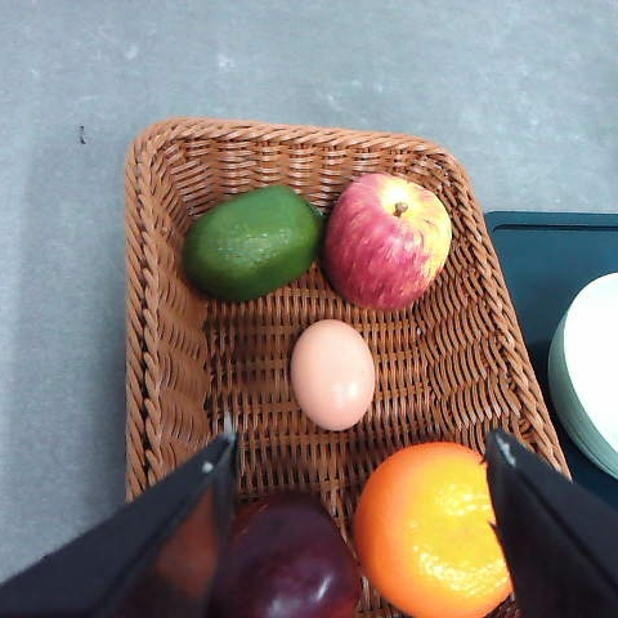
To reach the apple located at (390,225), the green avocado-like fruit located at (255,241) would have to move horizontally in the image, toward the right.
Horizontally in the image, the basket located at (206,359) is, relative to the egg, to the left.
The apple is the target; the vertical direction the basket located at (206,359) needs to travel in the image is up.
